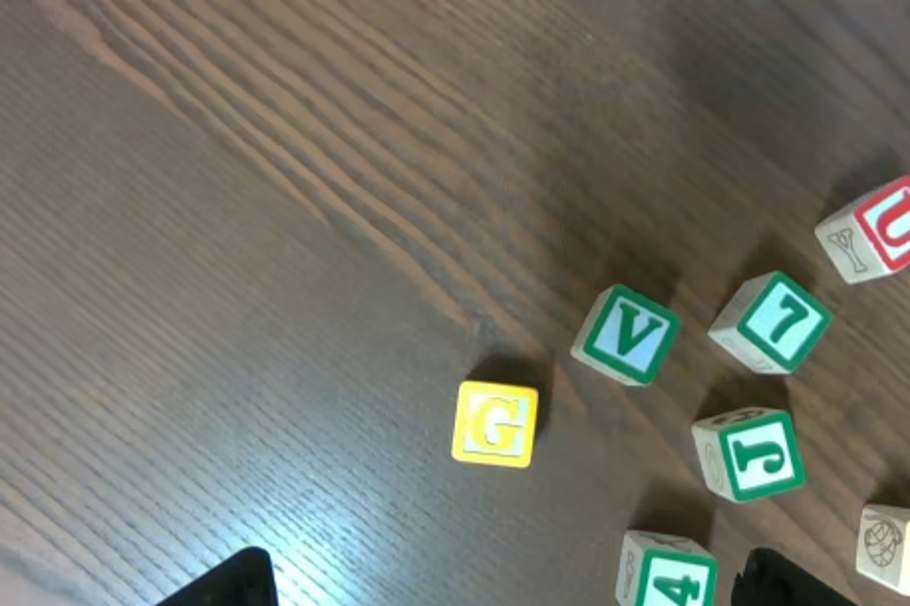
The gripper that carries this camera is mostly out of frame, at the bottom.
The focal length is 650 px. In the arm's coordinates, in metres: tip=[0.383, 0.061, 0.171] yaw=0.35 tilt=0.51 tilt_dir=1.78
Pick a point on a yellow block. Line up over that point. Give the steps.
Yellow block: pixel (493, 428)
Where the gripper would land: (468, 467)
Gap right in the picture ≈ 0.009 m
Gap up in the picture ≈ 0.016 m
Picture right, in the arm's axes = (cos(yaw), sin(yaw)) = (cos(0.35), sin(0.35)) = (0.939, 0.343)
Picture up, in the arm's axes = (-sin(yaw), cos(yaw)) = (-0.343, 0.939)
Move = gap right · picture right + gap up · picture up = 0.009 · (0.939, 0.343) + 0.016 · (-0.343, 0.939) = (0.003, 0.018) m
Target = tip + move = (0.383, 0.061) + (0.003, 0.018) = (0.386, 0.079) m
Length of the move = √(0.003² + 0.018²) = 0.018 m
Lined up before the move (within 0.02 m)? 0.018 < 0.02, so yes
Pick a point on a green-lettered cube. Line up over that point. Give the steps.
Green-lettered cube: pixel (666, 577)
Where the gripper would land: (468, 467)
Gap right in the picture ≈ 0.076 m
Gap up in the picture ≈ -0.042 m
Picture right, in the arm's axes = (cos(yaw), sin(yaw)) = (cos(0.35), sin(0.35)) = (0.939, 0.343)
Picture up, in the arm's axes = (-sin(yaw), cos(yaw)) = (-0.343, 0.939)
Move = gap right · picture right + gap up · picture up = 0.076 · (0.939, 0.343) + (-0.042) · (-0.343, 0.939) = (0.086, -0.013) m
Target = tip + move = (0.383, 0.061) + (0.086, -0.013) = (0.469, 0.048) m
Length of the move = √(0.086² + (-0.013)²) = 0.087 m
Lined up before the move (within 0.02 m)? 0.087 ≥ 0.02, so no
